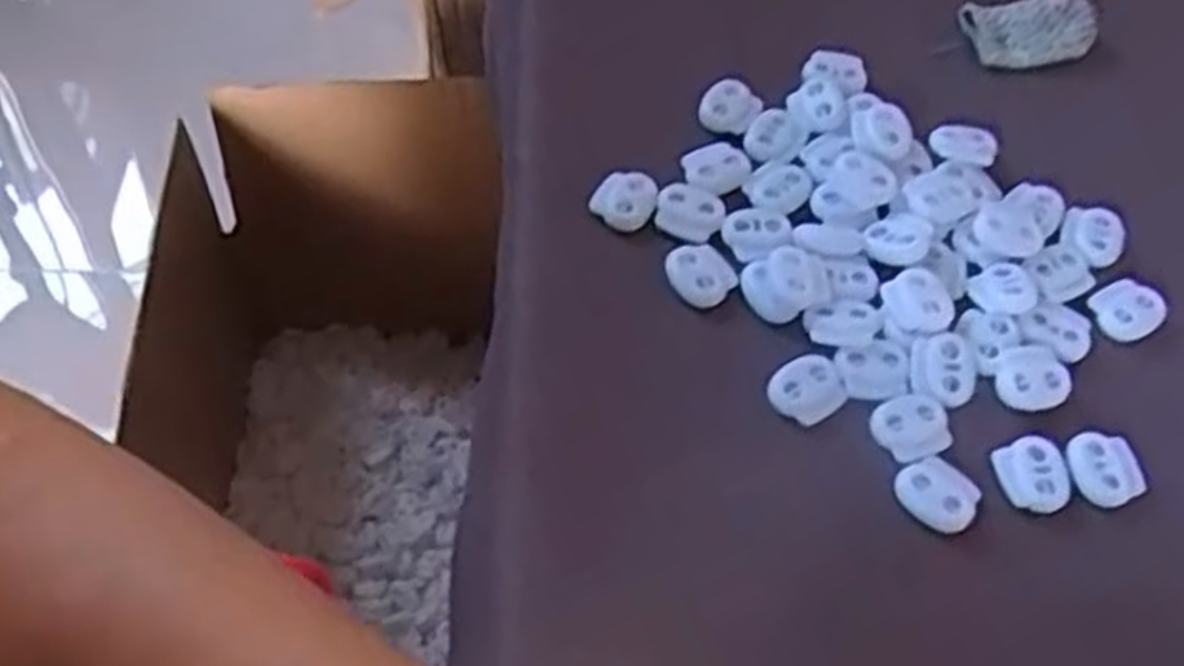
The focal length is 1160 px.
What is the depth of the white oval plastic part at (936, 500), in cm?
32.3
